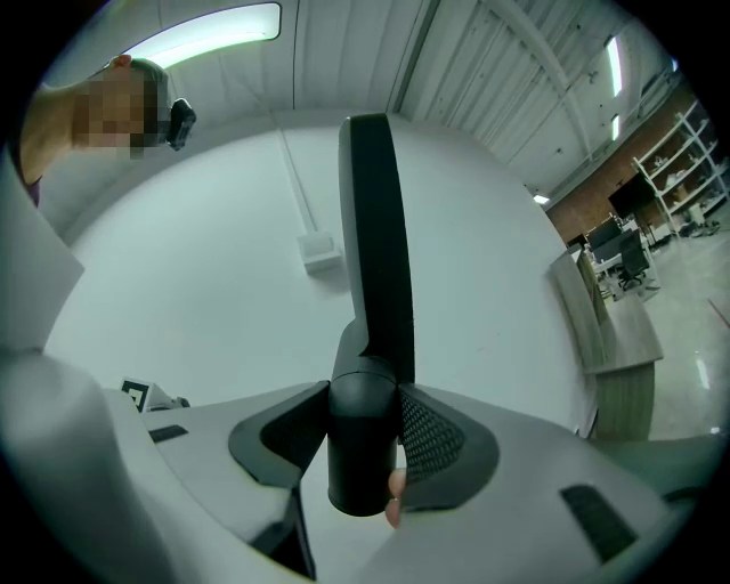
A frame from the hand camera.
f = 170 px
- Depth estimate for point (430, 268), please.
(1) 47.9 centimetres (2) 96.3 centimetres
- 1
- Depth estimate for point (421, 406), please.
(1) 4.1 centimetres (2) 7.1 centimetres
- 2
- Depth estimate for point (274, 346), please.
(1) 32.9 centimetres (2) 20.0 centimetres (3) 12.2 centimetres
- 1
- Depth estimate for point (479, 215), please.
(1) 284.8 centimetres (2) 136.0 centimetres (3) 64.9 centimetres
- 3
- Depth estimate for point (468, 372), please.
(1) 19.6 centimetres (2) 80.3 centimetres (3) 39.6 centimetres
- 3
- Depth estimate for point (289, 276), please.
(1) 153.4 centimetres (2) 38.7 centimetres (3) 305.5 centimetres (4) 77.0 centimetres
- 2
